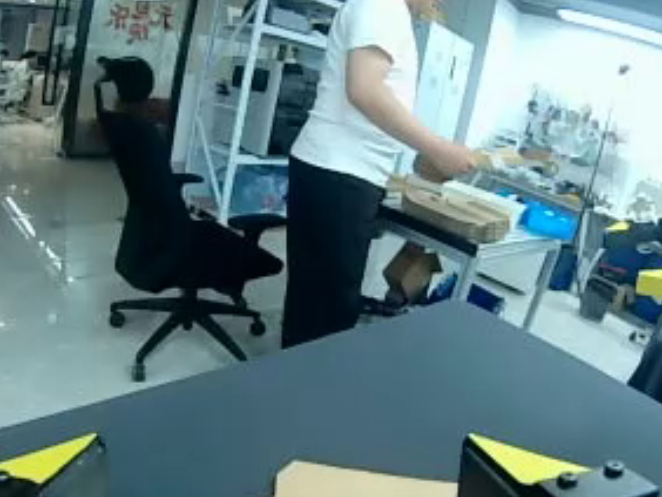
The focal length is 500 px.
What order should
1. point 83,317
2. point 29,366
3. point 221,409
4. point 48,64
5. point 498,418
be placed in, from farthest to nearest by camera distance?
1. point 48,64
2. point 83,317
3. point 29,366
4. point 498,418
5. point 221,409

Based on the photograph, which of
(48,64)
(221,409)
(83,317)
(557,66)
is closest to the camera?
(221,409)

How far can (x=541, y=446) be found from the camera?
1.754ft

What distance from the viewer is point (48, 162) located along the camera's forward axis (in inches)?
162.00

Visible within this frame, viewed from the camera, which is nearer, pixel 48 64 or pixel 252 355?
pixel 252 355

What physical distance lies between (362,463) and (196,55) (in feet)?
10.405

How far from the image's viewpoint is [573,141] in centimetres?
431.0

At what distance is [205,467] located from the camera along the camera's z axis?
0.399 m

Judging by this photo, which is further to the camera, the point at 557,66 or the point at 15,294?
the point at 557,66

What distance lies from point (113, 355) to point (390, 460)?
1.539 m

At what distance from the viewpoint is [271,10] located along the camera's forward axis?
2742 mm

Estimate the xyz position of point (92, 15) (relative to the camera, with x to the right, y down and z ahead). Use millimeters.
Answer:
(-1377, -1423, 2467)

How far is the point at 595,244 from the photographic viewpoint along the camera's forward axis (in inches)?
151.94

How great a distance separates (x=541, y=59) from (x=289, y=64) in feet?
9.602

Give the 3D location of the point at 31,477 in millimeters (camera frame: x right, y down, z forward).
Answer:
(-56, 43, 73)

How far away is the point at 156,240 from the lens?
1.590 metres

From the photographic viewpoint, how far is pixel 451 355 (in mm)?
718

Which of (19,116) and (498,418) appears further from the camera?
(19,116)

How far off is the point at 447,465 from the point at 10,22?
477.5cm

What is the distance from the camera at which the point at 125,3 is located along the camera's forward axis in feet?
8.451

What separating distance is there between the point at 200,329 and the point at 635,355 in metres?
2.885

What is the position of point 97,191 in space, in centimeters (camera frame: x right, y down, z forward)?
(-185.1, -48.0, 362.5)

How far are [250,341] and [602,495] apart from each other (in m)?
2.055
